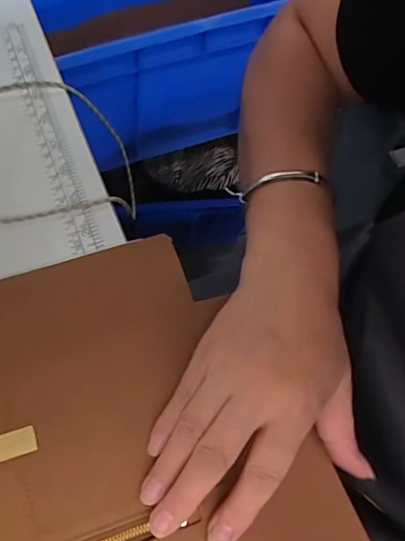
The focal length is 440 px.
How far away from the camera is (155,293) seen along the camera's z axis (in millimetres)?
294

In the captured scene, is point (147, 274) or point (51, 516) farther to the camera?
point (147, 274)

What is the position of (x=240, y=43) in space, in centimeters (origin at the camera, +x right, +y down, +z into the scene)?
(4.1, -25.8, 53.6)

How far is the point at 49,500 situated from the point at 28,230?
17.4cm

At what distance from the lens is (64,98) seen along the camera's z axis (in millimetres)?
344

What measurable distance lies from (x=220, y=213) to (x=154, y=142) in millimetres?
226

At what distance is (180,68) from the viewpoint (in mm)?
529

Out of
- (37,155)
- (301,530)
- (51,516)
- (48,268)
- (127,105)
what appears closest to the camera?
(51,516)

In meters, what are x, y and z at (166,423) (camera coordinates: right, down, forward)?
(-0.021, 0.089, 0.250)

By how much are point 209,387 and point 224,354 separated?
2.0cm

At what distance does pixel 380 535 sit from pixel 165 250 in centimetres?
28.5

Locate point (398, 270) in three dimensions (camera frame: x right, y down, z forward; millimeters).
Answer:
(118, 1, 288)

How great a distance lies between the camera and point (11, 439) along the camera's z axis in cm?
23.9

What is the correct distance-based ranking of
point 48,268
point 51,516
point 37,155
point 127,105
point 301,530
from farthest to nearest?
point 127,105, point 37,155, point 48,268, point 301,530, point 51,516

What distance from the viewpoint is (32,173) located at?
0.318 meters

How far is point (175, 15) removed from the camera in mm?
782

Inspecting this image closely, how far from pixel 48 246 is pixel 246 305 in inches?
5.56

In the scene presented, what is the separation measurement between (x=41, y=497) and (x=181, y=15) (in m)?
0.793

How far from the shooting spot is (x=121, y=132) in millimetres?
584

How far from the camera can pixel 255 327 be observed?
9.77 inches

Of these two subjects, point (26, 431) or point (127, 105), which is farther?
point (127, 105)

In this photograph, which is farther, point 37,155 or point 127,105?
point 127,105

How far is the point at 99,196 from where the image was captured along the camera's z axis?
318 millimetres
